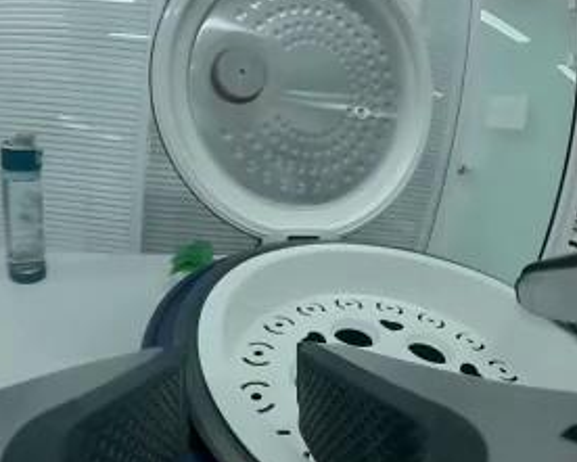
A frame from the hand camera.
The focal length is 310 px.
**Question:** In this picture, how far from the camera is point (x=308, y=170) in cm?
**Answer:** 27.9 centimetres

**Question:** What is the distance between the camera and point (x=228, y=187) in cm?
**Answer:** 24.7 centimetres

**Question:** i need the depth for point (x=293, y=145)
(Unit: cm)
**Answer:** 26.5 centimetres

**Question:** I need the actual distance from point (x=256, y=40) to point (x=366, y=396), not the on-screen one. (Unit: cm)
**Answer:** 24.3 centimetres

